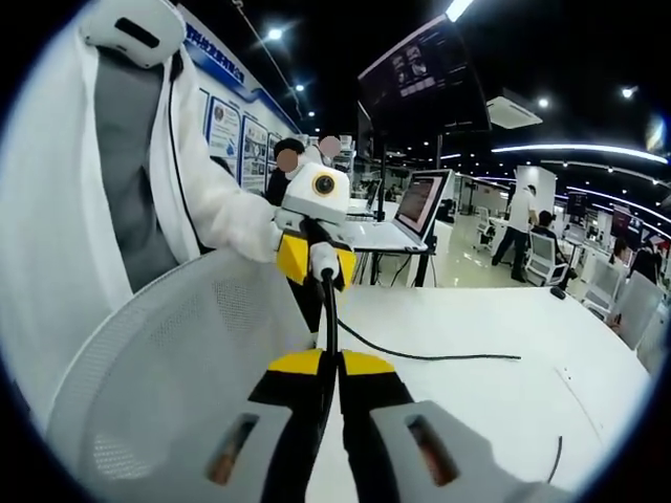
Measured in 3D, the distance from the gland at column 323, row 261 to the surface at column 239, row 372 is 20.4 cm.
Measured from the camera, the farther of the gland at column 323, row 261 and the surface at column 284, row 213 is the surface at column 284, row 213.
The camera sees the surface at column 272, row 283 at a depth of 36.8 cm.
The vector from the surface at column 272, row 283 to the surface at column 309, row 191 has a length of 19.1 cm.
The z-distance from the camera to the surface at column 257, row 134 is 272.8 cm.
